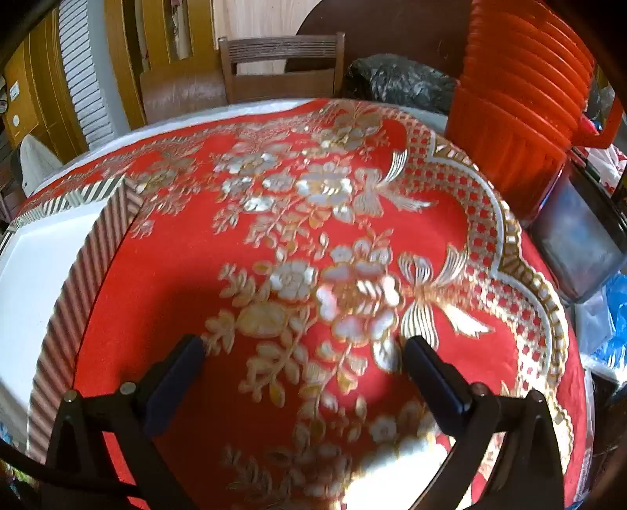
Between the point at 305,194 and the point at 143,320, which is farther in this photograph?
the point at 305,194

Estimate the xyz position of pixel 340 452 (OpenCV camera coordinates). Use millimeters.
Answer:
(17, 82, 83)

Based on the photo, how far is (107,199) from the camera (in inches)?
5.19

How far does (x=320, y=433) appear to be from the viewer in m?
0.089

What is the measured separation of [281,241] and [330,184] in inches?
2.93

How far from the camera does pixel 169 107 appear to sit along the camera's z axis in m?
0.625

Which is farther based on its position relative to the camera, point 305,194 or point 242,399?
point 305,194

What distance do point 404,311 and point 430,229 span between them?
0.242 ft

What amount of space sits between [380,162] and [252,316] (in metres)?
0.177

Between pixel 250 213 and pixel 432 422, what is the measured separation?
0.176 meters

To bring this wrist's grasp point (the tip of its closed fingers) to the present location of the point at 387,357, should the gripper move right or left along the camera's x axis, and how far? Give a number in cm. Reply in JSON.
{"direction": "right", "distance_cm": 4.2}

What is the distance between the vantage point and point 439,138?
158mm

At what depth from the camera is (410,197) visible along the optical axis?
17.6cm

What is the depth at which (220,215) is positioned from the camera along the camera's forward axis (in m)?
0.171

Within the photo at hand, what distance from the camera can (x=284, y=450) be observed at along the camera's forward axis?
0.276 feet

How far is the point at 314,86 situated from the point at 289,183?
0.648 metres

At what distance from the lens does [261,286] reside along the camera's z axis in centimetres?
13.5

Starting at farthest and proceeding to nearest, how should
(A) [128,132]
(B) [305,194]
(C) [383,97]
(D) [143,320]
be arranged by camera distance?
(A) [128,132], (C) [383,97], (B) [305,194], (D) [143,320]

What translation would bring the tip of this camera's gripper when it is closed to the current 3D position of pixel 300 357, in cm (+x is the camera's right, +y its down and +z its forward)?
(-0.2, 0.7, -1.8)

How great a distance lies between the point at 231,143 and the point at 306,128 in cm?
9.6

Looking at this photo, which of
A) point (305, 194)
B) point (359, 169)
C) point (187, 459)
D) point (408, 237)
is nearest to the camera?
point (187, 459)

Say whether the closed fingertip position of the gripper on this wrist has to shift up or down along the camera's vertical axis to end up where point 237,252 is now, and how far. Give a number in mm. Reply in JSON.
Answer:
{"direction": "up", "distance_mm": 47}

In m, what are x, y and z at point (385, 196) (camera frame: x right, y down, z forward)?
(0.068, -0.059, 0.182)

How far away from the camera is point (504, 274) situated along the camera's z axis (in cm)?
11.8

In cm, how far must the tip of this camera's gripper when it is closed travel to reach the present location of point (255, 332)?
2.8

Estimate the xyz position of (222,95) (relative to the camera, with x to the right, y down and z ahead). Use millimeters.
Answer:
(-271, -586, 625)

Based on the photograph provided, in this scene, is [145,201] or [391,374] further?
[145,201]
